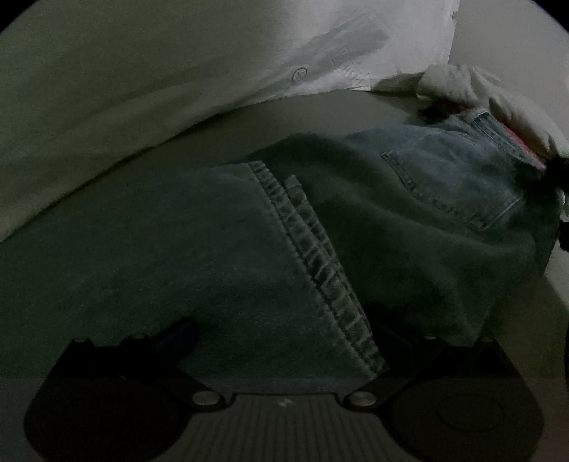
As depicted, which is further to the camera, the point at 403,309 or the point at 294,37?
the point at 294,37

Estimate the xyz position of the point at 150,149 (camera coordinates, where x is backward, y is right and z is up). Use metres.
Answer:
(-0.291, -0.170, 0.131)

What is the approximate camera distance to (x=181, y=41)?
0.211 m

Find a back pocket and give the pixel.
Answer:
(459,185)

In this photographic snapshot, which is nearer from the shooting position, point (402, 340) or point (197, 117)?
point (402, 340)

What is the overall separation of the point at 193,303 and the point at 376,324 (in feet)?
0.329

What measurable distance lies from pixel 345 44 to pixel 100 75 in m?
0.363

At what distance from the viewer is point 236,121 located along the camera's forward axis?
326 mm

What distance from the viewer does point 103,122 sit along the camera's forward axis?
8.98 inches

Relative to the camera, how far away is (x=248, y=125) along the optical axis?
319 millimetres

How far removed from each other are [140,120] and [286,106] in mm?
208

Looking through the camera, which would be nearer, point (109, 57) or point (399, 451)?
point (399, 451)

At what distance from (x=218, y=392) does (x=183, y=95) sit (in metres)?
0.330

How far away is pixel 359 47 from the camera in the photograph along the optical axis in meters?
0.343

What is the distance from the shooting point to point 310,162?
0.227 meters

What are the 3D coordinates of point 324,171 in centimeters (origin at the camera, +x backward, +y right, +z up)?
(-21.7, 3.4, 6.8)

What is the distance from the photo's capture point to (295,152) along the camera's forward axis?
9.23 inches

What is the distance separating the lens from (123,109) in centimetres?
23.3
